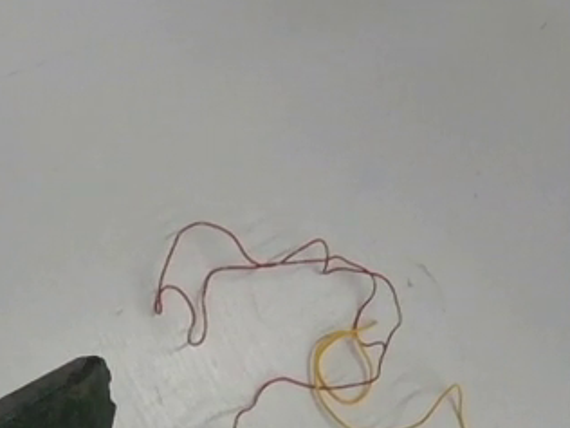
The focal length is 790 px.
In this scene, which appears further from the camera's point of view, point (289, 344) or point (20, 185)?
point (289, 344)

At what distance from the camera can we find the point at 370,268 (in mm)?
489

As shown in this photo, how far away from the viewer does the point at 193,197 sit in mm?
457

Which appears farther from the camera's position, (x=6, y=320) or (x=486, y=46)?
(x=486, y=46)

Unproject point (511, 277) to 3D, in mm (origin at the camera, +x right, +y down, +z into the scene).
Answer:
(156, 44, 528)

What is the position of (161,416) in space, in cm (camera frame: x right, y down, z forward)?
(-6.6, 10.9, 42.1)

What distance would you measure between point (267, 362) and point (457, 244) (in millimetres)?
157

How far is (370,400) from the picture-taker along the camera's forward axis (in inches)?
18.43

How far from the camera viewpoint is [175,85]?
46.9 centimetres

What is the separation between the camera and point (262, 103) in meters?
0.487

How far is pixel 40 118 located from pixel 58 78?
25 millimetres

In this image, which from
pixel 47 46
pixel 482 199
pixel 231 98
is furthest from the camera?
pixel 482 199

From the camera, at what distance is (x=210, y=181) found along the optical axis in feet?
1.520

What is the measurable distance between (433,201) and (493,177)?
54 millimetres

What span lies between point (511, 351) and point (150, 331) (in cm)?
24.3

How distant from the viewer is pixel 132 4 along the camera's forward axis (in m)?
0.471

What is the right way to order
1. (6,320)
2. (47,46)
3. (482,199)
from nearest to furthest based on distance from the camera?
(6,320), (47,46), (482,199)

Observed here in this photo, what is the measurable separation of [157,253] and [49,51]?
124 millimetres

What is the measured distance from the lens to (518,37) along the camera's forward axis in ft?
1.902

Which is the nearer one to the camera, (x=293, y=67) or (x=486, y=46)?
(x=293, y=67)

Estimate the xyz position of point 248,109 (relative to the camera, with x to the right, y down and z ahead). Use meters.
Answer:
(-0.021, -0.062, 0.483)

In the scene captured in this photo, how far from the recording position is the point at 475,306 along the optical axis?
20.15 inches

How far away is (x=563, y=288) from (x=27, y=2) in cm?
38.9
